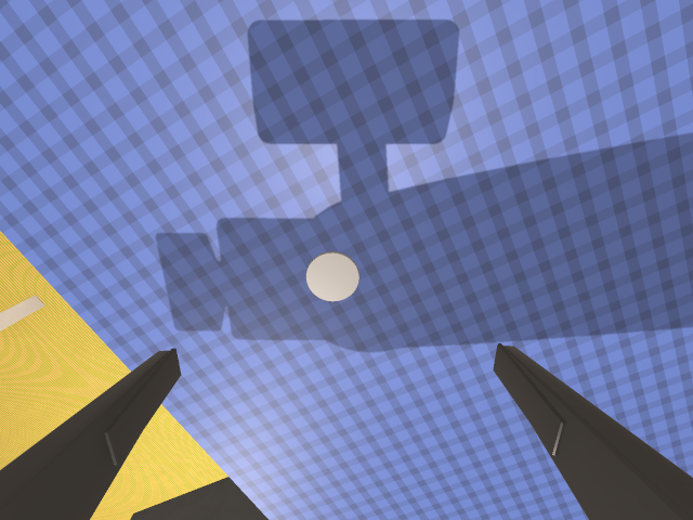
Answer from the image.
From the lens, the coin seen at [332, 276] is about 14.5 cm away.
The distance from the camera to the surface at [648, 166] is 12.9 cm.
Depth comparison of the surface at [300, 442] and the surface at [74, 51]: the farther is the surface at [300, 442].
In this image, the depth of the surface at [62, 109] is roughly 12.4 cm.
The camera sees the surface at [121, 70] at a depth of 11.9 cm.
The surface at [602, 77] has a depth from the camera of 11.9 cm.
